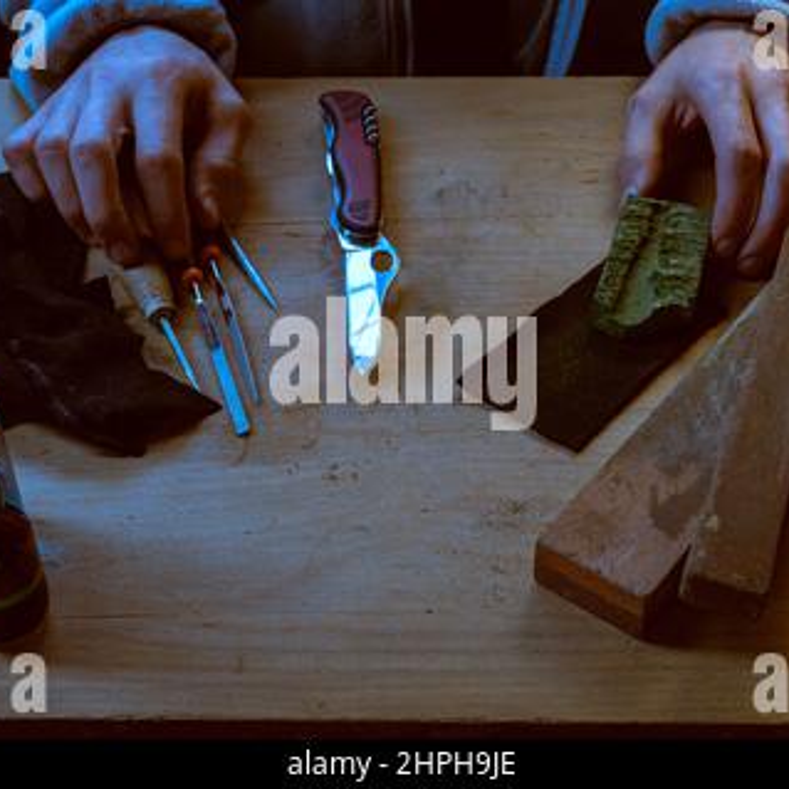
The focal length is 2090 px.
how long is the metal tool seen at (359, 218)
Answer in a sentence.
Judging from the image, the metal tool seen at (359, 218) is about 15.9 centimetres long.
Find the depth of the green abrasive block. Answer in a sentence.
In this image, the depth of the green abrasive block is roughly 114.4 centimetres.
Measure the width of the green abrasive block from the image. Answer in a sentence.
The span of the green abrasive block from edge to edge is 5.2 centimetres.
Can I get the width of the metal tool seen at (359, 218)? Answer in a sentence.
The breadth of the metal tool seen at (359, 218) is about 2.7 centimetres.
Estimate the camera's range to the metal tool seen at (359, 218). Answer in a sentence.
In this image, the depth of the metal tool seen at (359, 218) is roughly 118.4 centimetres.
In this picture, how far from the camera is the whetstone seen at (669, 483)? Answer in a sentence.
In this image, the depth of the whetstone seen at (669, 483) is roughly 102.2 centimetres.
